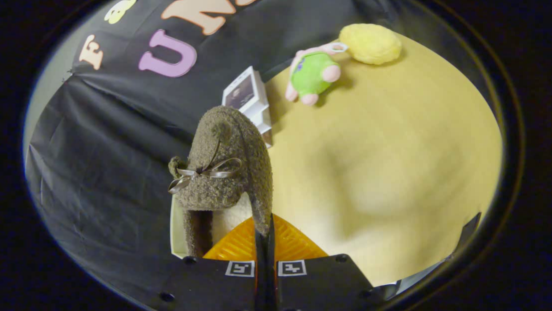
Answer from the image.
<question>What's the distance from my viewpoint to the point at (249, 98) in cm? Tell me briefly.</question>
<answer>Looks like 42.8 cm.</answer>
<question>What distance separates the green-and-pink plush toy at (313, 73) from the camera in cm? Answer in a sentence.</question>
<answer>The green-and-pink plush toy at (313, 73) sits about 32.9 cm away.</answer>
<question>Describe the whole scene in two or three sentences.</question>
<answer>A wide-angle camera looks past a dark gripper with black-and-white square markers toward a fuzzy brown slipper with a ribbon bow. Beyond it, on a pale wood-coloured surface, are a white box-like item, a green-and-pink plush toy and a fluffy yellow object. Black sheeting covers the left and back, with colourful letters on it, including a purple U.</answer>
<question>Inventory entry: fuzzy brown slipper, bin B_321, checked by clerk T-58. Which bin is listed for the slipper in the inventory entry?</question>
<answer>The slipper is listed in bin B_321.</answer>
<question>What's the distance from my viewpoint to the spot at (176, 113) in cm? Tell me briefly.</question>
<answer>About 89.0 cm.</answer>
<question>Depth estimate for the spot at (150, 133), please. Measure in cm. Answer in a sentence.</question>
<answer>It's about 80.8 cm away.</answer>
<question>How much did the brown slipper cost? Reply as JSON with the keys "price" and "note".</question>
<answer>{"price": null, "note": "The photo doesn't show what the slipper cost, so I can't tell."}</answer>
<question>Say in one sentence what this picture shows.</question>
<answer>A gripper is at a fuzzy brown slipper with a bow, on a light wooden surface with a small green-and-pink plush toy, a fluffy yellow object and a white box-like item nearby.</answer>
